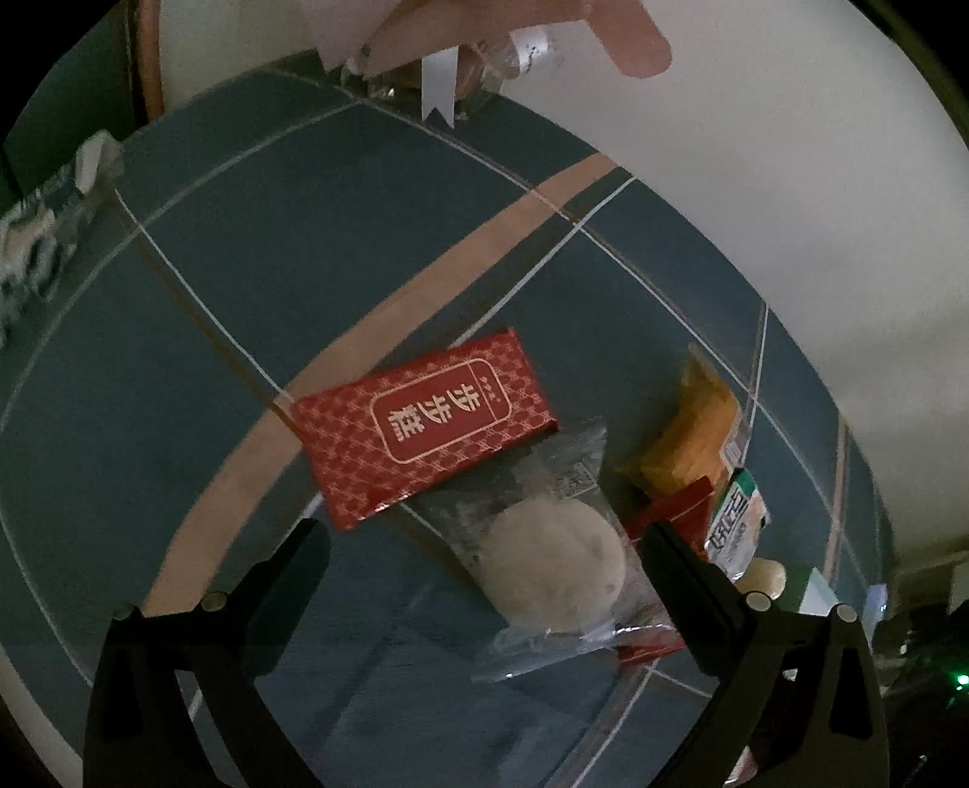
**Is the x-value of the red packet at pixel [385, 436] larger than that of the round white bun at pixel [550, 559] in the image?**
no

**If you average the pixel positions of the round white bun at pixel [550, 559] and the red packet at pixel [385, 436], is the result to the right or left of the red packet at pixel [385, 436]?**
right

